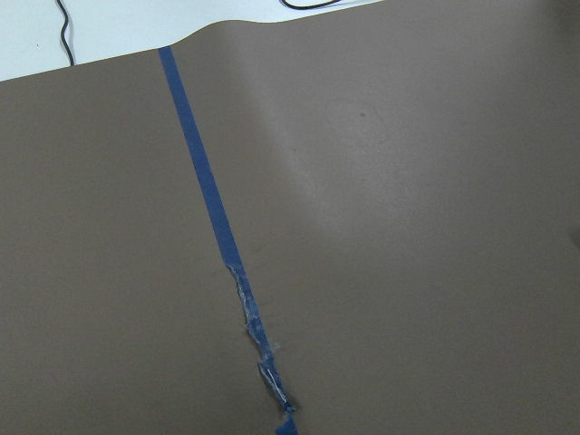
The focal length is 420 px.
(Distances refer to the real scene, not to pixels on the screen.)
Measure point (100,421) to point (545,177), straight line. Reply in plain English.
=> The vector from point (100,421) to point (545,177) has a length of 30.3 cm.
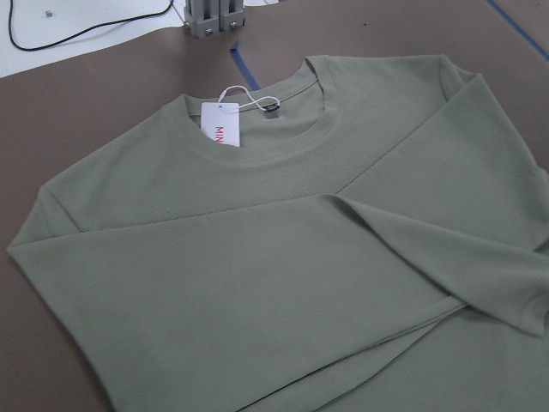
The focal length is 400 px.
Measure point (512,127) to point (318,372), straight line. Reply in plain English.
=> The vector from point (512,127) to point (318,372) has a length of 36.4 cm.
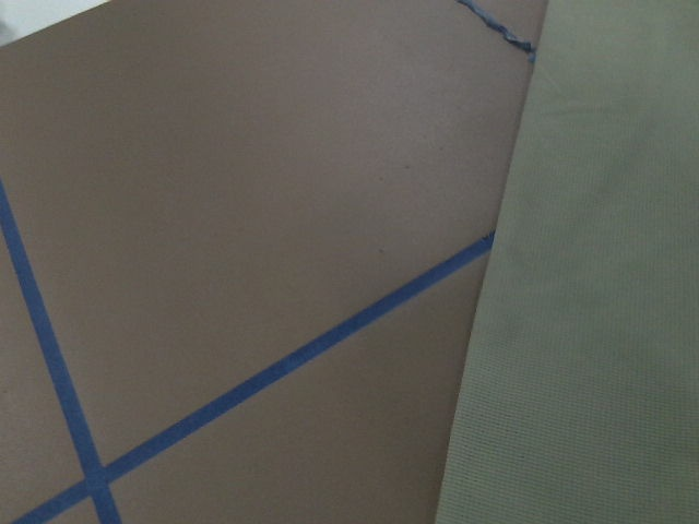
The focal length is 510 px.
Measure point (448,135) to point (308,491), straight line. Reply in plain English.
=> The vector from point (448,135) to point (308,491) has a length of 25.3 cm.
